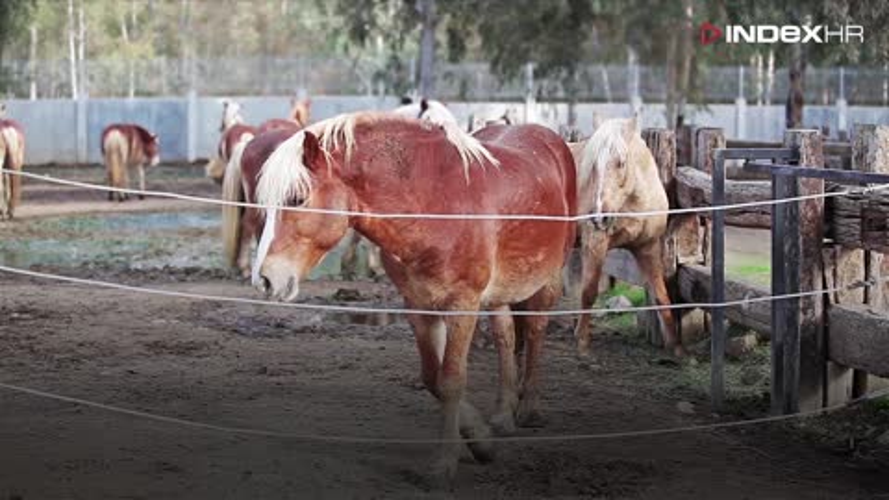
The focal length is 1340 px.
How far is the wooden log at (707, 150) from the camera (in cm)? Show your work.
Edge pixels: (710, 127), (710, 173)
True size ≈ 34.2 cm
Apparent size = 173 - 127 = 46 px
Distance = focal length · true size / apparent size = 1340 · 34.2 / 46 = 996.3 cm
